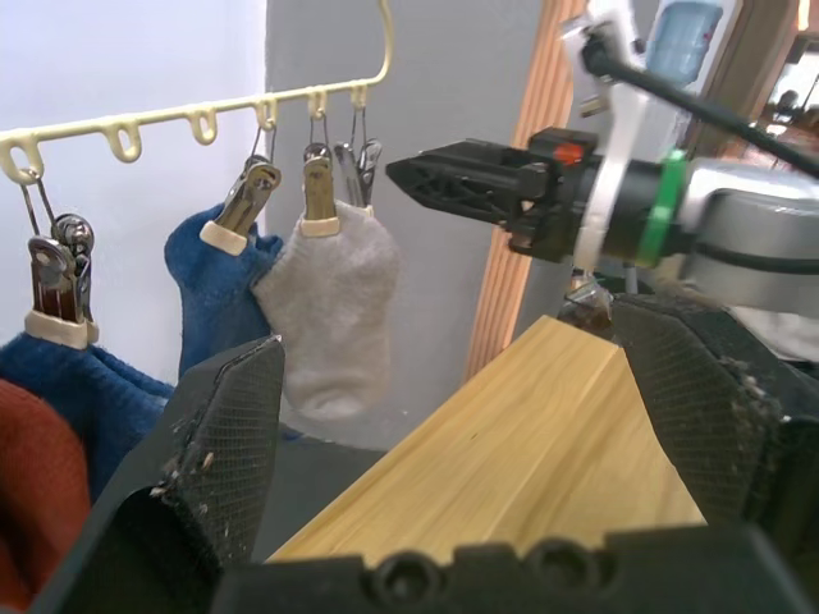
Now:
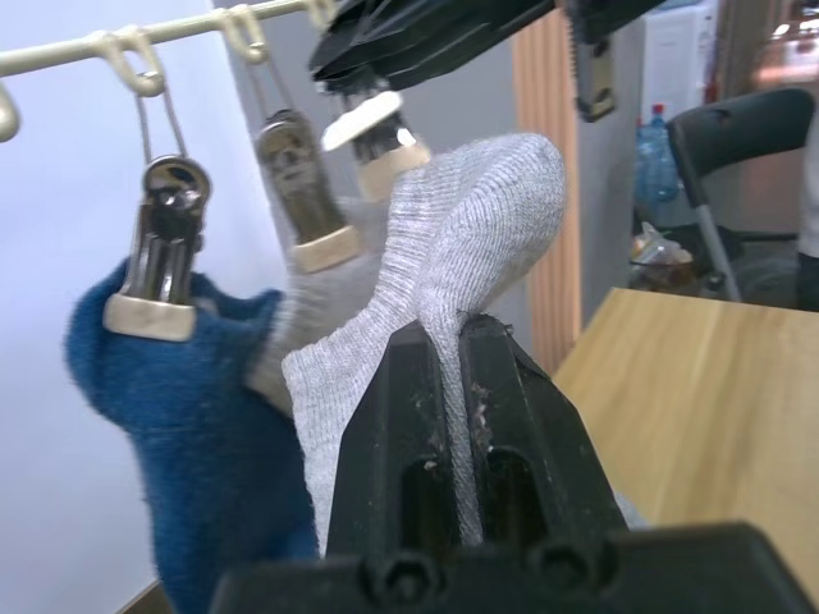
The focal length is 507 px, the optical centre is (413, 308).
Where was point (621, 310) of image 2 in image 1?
[544, 333]
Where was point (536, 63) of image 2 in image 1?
[534, 134]
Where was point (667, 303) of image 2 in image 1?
[580, 338]
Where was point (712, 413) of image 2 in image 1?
[586, 422]
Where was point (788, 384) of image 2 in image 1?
[643, 415]
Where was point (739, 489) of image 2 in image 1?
[587, 473]
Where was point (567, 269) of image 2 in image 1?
[514, 291]
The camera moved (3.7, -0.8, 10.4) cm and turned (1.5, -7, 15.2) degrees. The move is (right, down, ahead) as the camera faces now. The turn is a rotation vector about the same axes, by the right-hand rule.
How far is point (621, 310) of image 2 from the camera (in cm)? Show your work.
In image 1: (544, 333)
Lens distortion: small
Without the rotation = (544, 333) rotated by (-1.5, 7, -15.2) degrees = (616, 302)
Parallax in y = 302 − 310 = -8 px, too small to triangulate
Depth ≈ 50.3 cm
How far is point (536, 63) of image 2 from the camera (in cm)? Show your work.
In image 1: (534, 134)
Lens distortion: small
Without the rotation = (534, 134) rotated by (-1.5, 7, -15.2) degrees = (549, 109)
Parallax in y = 109 − 63 = 46 px
Pixels from centre = 109 − 308 = -199 px
Depth = (focal length × move down − pixels from centre × move ahead) ÷ parallax = (507 × (-0.8) − (-199) × 10.4) ÷ 46 = (-405.6 − (-2069.6)) ÷ 46 = 1664 ÷ 46 = 36.2 cm
